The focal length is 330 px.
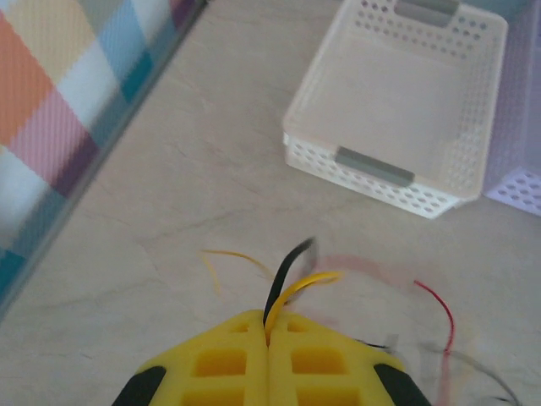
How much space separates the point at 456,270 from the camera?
0.371m

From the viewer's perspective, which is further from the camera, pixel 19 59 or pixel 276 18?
pixel 276 18

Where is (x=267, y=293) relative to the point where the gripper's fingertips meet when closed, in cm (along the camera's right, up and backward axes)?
(0.1, -6.0, -26.3)

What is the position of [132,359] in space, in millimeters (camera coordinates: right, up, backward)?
(-132, -153, -325)

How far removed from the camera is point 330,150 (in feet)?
1.104

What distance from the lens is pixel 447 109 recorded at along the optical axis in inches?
18.19

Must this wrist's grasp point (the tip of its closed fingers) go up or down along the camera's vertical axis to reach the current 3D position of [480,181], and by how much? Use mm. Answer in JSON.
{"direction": "up", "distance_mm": 58}

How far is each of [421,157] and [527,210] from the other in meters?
0.137

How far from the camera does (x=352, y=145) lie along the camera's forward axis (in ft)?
1.421

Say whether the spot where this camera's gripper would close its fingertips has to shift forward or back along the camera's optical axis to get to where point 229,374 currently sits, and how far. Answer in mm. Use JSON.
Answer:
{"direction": "back", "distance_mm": 21}

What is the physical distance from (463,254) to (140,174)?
396mm

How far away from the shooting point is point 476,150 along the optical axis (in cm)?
35.3

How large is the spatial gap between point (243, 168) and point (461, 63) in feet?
1.201

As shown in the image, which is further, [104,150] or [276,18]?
[276,18]

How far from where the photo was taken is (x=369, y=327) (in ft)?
1.127

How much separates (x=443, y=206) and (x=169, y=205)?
30.9cm

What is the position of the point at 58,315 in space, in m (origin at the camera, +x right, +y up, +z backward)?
(-0.214, -0.116, -0.340)

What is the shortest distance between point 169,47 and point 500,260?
570mm

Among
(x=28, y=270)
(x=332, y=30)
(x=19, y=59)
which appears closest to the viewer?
(x=19, y=59)

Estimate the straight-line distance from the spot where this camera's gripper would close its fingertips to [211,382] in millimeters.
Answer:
36

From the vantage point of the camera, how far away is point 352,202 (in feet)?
1.322

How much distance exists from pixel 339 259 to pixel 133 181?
0.864 ft

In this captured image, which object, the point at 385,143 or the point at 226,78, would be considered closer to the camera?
the point at 385,143

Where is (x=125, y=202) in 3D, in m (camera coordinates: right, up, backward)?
(-0.167, 0.002, -0.395)

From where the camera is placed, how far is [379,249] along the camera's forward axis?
37.9 centimetres

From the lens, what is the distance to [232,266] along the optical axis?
367 millimetres

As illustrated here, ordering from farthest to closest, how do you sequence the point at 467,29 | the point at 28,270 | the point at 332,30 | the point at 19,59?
the point at 467,29 → the point at 332,30 → the point at 28,270 → the point at 19,59
